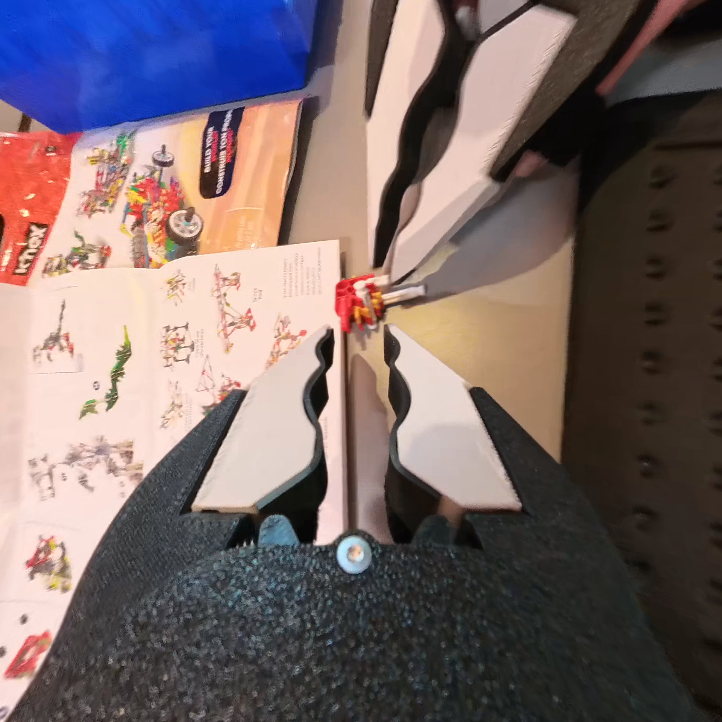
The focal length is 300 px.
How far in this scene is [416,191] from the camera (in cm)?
17.5

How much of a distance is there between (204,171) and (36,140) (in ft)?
0.760

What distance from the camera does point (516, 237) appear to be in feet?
0.561

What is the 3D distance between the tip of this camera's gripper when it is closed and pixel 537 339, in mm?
95

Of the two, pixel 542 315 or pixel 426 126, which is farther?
pixel 542 315

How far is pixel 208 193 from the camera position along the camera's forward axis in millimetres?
225

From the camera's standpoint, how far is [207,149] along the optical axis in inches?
8.83

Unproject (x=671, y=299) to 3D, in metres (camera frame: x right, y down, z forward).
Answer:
(0.136, -0.027, 0.132)

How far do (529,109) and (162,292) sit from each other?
0.230 metres

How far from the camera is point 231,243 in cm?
20.4

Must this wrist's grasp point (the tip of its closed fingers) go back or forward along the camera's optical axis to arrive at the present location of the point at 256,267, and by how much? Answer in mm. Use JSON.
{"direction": "forward", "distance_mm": 44}

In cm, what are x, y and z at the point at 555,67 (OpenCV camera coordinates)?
(5.7, -8.7, 9.0)

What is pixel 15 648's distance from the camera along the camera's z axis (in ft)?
0.719

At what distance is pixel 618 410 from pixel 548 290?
0.068 m

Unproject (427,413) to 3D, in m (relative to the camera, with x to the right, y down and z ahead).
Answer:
(0.019, 0.015, 0.085)

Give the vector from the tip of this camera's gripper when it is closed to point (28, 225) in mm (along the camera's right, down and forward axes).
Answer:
(-312, -112, 133)

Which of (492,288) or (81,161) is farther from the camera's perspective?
(81,161)

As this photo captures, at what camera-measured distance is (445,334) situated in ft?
0.575

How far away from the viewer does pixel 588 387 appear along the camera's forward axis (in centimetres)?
14.2

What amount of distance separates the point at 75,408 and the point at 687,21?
44.5cm

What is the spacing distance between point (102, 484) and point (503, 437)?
279 mm

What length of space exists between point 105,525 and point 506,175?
1.070 ft

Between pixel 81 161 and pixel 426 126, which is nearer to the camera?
pixel 426 126

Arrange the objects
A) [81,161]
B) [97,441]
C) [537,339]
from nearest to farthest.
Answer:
[537,339] → [97,441] → [81,161]

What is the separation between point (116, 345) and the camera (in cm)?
22.0

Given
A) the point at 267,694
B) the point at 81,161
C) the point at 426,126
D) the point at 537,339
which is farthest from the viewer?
the point at 81,161

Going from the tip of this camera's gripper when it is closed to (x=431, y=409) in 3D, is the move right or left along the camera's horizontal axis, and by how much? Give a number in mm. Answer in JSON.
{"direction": "right", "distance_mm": 20}
